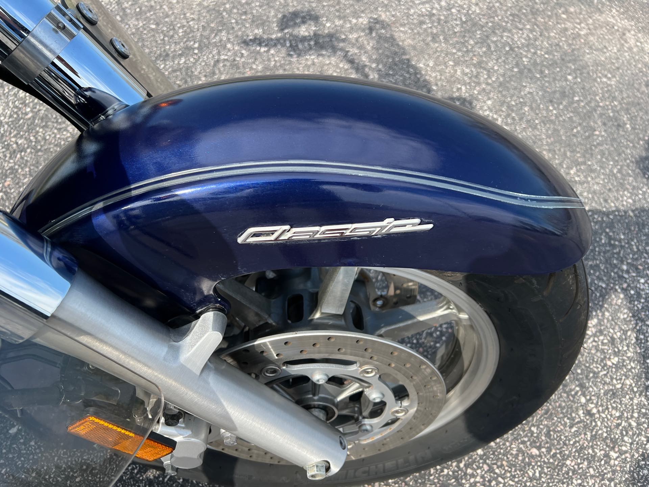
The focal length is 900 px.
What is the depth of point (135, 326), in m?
0.90
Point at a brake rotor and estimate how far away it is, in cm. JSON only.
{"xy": [344, 386], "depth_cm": 116.5}
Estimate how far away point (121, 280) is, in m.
0.91
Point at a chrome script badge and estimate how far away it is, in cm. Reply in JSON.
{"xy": [332, 232], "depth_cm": 87.8}
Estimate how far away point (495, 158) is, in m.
0.90
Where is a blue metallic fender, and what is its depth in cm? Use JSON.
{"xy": [302, 177], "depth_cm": 85.3}
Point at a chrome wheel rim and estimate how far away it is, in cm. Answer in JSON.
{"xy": [390, 328], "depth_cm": 116.8}
